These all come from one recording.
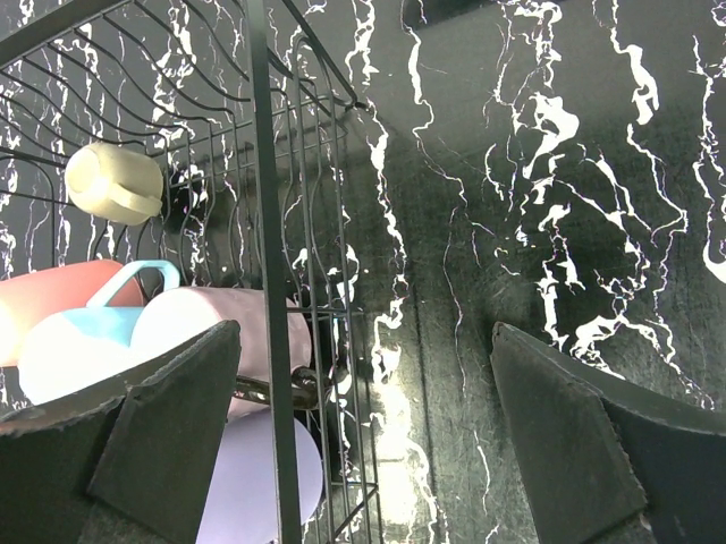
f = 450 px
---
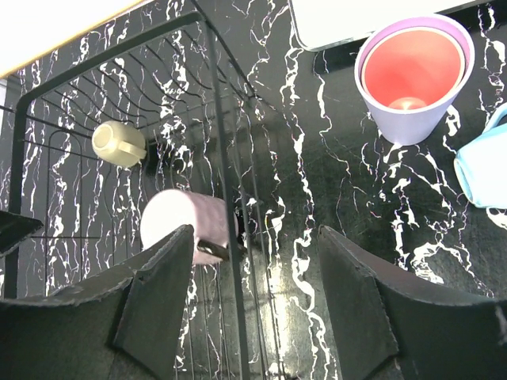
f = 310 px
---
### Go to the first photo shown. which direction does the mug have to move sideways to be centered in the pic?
right

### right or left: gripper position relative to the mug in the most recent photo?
right

